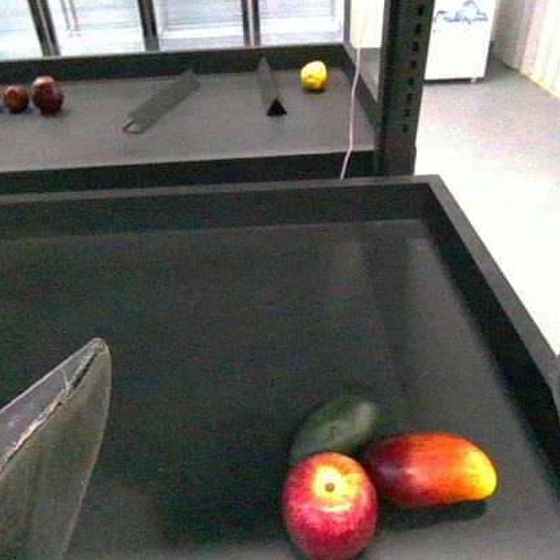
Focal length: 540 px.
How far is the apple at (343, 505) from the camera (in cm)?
43.5
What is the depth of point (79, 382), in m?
0.085
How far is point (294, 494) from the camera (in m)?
0.438
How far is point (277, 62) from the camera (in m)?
1.555
